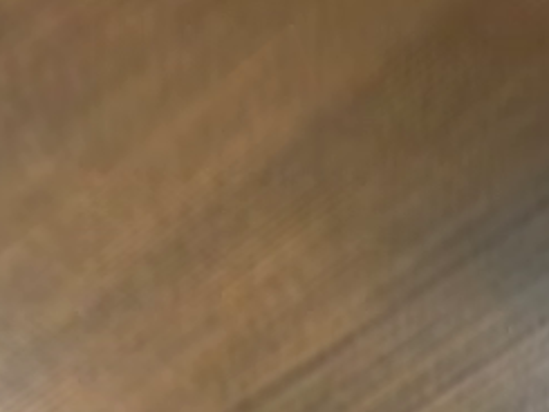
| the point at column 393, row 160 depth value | 8.5 inches |
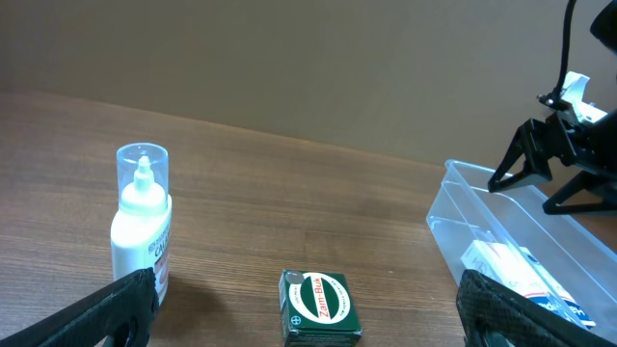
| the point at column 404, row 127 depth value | 25.0 inches |
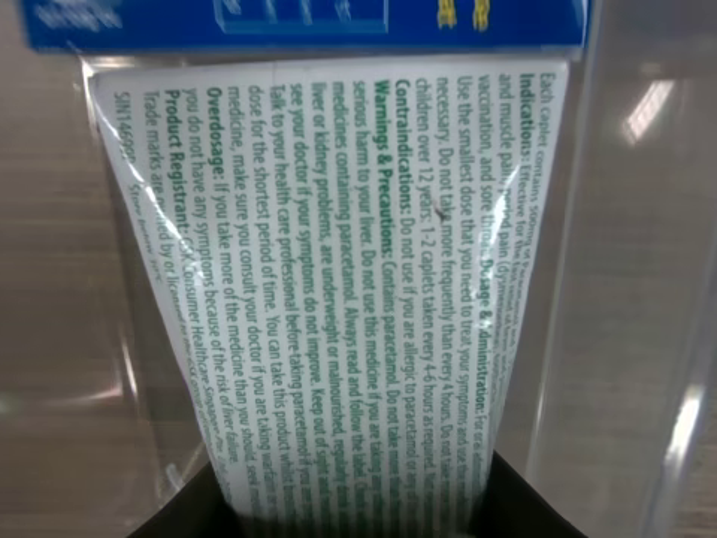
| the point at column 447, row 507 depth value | 2.6 inches |
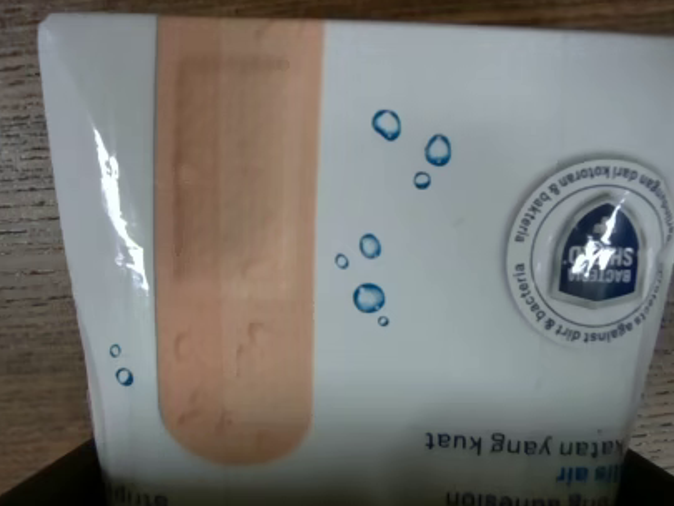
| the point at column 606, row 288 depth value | 2.6 inches |
